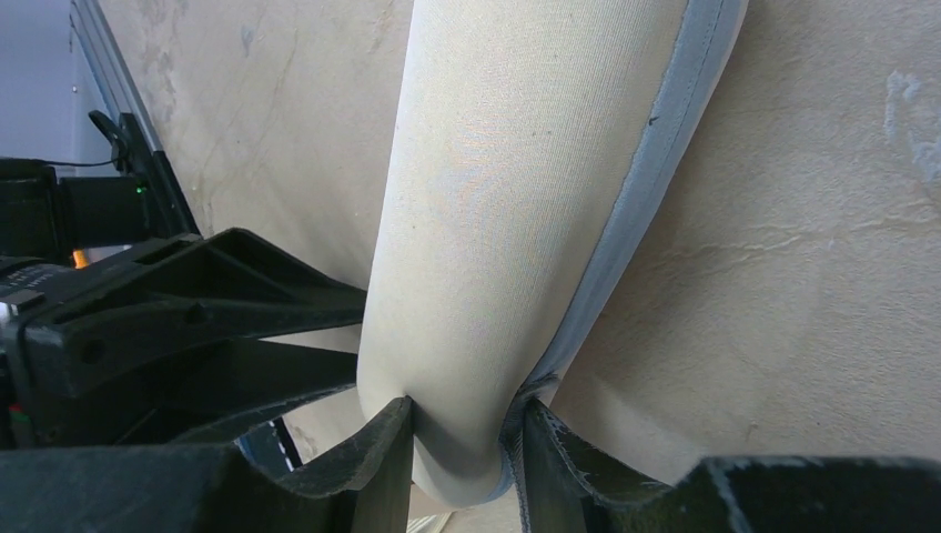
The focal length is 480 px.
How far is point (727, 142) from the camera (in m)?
0.12
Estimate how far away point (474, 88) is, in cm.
10.4
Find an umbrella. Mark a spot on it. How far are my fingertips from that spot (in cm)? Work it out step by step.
Where the fingertips would meet: pixel (471, 392), depth ≈ 14.6 cm
Umbrella: pixel (522, 167), depth ≈ 10.3 cm
Forward = object depth − fingertip depth = 10.3 − 14.6 = -4.3 cm
Right of the fingertips ≈ 1.1 cm
Down from the fingertips ≈ -5.9 cm
Straight-line distance = √(forward² + right² + down²) = √((-4.3)² + 1.1² + (-5.9)²) = 7.4 cm
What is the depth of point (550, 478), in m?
0.08
